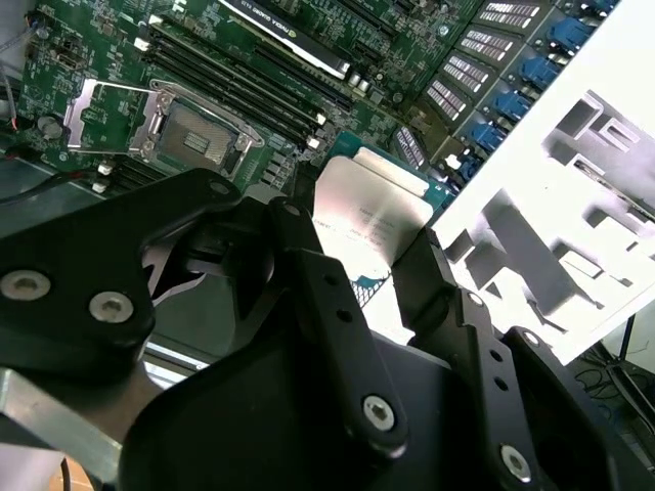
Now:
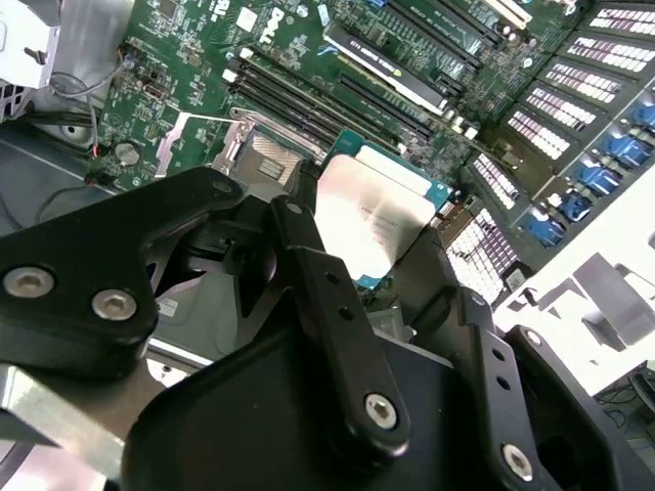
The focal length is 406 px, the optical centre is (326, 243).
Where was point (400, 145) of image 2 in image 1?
[319, 116]
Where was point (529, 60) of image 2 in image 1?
[445, 28]
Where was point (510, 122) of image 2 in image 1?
[428, 91]
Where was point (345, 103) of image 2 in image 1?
[264, 74]
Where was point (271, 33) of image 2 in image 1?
[183, 1]
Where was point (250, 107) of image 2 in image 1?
[169, 79]
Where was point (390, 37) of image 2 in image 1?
[303, 5]
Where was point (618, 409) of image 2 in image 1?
[604, 404]
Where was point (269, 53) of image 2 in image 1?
[183, 22]
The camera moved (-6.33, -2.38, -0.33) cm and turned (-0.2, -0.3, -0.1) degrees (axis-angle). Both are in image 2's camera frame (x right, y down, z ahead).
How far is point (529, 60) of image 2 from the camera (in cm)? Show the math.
Match in image 1: (445, 28)
Lens distortion: small
Corrected for the turn = (445, 28) rotated by (0.2, 0.3, 0.1) degrees = (448, 26)
Shift in x = 448 − 529 = -81 px
Pixels from centre = 448 − 326 = 122 px
Depth = (focal length × move right − pixels from centre × move ahead) ÷ shift = (406 × (-6.33) − 122 × (-0.33)) ÷ (-81) = (-2569.98 − (-40.26)) ÷ (-81) = -2529.72 ÷ (-81) = 31.2 cm
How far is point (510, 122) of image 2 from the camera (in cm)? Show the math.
Match in image 1: (428, 91)
Lens distortion: small
Corrected for the turn = (428, 91) rotated by (0.2, 0.3, 0.1) degrees = (431, 89)
Shift in x = 431 − 510 = -79 px
Pixels from centre = 431 − 326 = 105 px
Depth = (focal length × move right − pixels from centre × move ahead) ÷ shift = (406 × (-6.33) − 105 × (-0.33)) ÷ (-79) = (-2569.98 − (-34.65)) ÷ (-79) = -2535.33 ÷ (-79) = 32.1 cm
